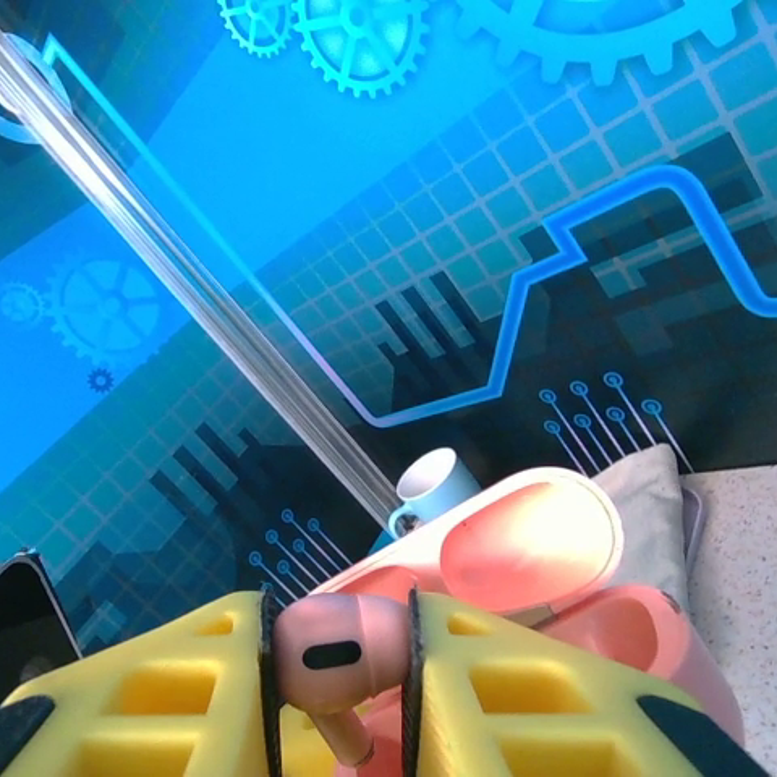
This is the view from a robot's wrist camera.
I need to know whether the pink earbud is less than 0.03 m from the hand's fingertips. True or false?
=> True
